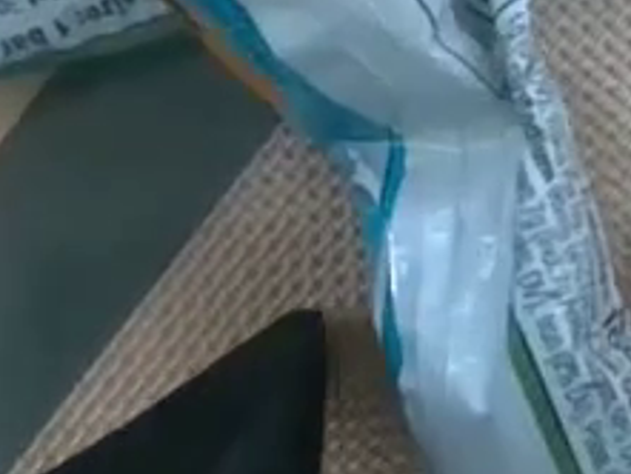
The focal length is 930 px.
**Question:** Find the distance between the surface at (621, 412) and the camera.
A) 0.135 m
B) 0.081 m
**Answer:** B)

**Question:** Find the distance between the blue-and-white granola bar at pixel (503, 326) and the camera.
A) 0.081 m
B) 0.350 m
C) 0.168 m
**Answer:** A)

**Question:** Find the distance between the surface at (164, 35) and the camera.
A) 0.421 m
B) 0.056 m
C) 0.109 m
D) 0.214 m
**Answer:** C)

